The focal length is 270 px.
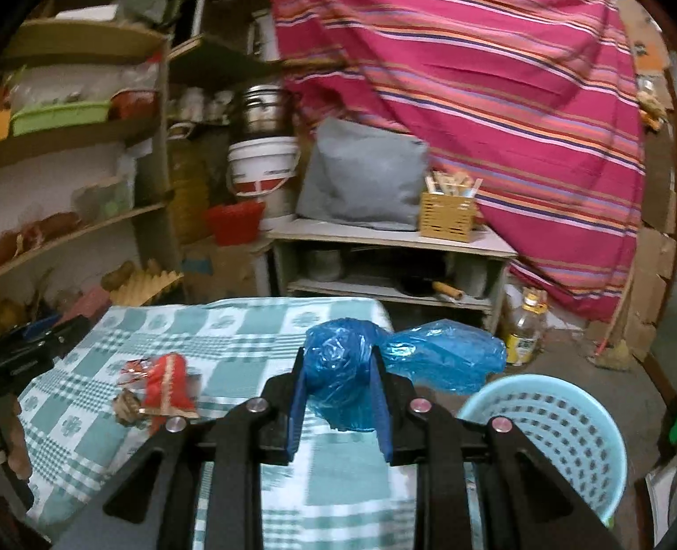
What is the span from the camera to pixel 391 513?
0.17 meters

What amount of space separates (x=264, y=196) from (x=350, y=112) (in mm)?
491

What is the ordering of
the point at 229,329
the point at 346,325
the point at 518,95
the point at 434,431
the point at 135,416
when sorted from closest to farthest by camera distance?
the point at 434,431 < the point at 346,325 < the point at 135,416 < the point at 229,329 < the point at 518,95

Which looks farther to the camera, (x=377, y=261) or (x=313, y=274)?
(x=377, y=261)

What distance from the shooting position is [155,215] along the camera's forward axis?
807mm

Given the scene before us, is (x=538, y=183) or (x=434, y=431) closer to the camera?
(x=434, y=431)

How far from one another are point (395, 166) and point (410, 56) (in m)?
0.57

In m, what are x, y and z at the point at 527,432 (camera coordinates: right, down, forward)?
(0.290, 0.239, 0.290)

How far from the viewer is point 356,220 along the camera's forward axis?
901 mm

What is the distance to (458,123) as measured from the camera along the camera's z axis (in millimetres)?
865

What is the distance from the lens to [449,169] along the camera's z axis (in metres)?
0.94

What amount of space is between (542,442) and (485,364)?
0.35m

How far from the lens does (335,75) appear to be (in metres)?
0.95

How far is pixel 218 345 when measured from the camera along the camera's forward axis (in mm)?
417

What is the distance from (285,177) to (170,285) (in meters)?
0.59

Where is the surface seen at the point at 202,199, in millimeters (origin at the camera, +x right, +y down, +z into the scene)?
(-555, -314, 992)

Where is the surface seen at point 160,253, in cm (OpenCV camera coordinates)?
(-66.3, -8.4, 85.9)

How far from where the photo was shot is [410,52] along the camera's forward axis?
80.4cm

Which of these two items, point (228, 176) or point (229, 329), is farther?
point (228, 176)

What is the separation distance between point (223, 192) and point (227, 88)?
58.1 centimetres

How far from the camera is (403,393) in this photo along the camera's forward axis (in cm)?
8.4

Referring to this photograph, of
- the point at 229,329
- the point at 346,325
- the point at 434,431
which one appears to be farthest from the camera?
the point at 229,329

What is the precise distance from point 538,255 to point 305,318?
3.440 ft
